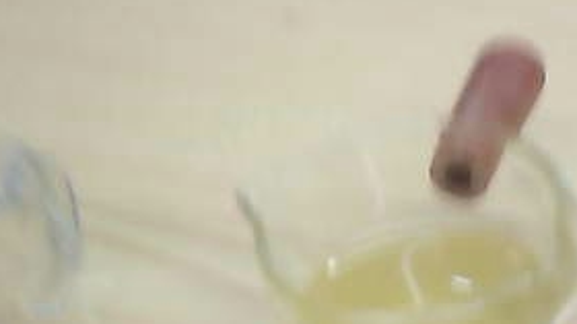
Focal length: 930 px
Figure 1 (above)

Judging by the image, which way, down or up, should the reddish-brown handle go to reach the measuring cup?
Down.

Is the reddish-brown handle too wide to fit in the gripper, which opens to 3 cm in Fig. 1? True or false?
False.

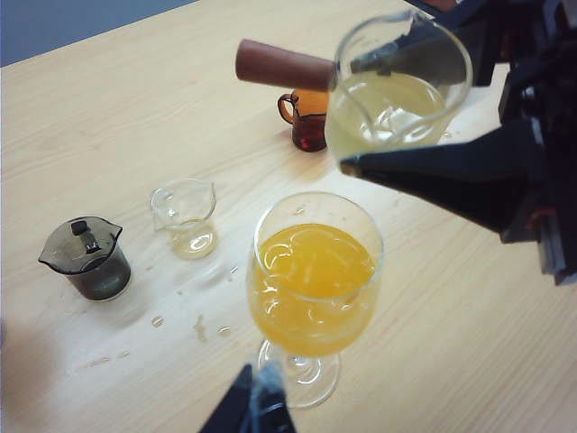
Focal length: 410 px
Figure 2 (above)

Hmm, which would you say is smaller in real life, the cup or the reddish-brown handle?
The reddish-brown handle.

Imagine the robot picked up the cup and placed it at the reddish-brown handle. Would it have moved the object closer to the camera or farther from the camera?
Closer.

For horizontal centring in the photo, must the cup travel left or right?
Right.

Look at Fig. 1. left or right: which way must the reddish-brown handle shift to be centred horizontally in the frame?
Left.

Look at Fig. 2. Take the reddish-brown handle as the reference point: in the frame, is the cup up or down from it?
Down.

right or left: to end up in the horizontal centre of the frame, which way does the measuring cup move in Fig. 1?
Left.

